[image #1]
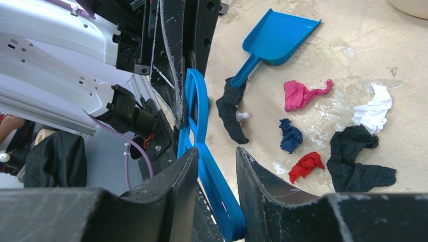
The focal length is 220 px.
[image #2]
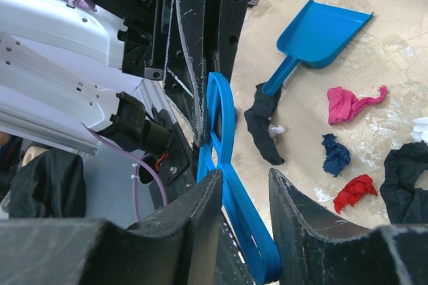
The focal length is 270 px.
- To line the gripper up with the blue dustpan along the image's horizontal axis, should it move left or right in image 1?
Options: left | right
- right
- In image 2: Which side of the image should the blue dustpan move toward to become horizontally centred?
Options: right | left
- left
